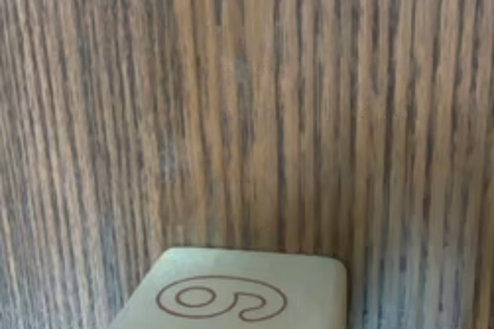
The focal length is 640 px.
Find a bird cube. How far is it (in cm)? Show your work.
Position in the image: (231, 310)
Edge pixels: (113, 323), (343, 318)
Span in pixels = √((343 - 113)² + (323 - 318)²) = 230 px
Actual span ≈ 3.0 cm
Distance from the camera = focal length × actual span / span in pixels = 640 × 3.0 / 230 = 8.3 cm
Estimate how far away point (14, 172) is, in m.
0.104
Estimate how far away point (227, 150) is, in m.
0.097
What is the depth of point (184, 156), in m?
0.098
